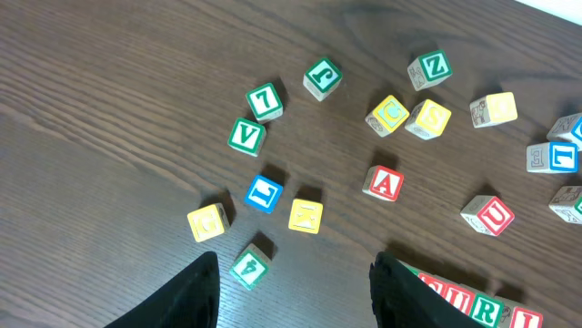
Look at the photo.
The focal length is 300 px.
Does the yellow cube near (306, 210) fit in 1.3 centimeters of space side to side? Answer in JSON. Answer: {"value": false}
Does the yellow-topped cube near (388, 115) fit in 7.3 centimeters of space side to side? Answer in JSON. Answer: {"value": true}
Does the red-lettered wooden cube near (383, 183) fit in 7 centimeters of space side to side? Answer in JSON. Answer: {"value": true}
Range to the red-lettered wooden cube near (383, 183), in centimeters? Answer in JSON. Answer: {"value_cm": 30.0}
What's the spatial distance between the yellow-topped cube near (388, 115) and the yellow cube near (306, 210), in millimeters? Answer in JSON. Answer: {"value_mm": 129}
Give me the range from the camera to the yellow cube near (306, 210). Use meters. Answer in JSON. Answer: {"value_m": 0.296}
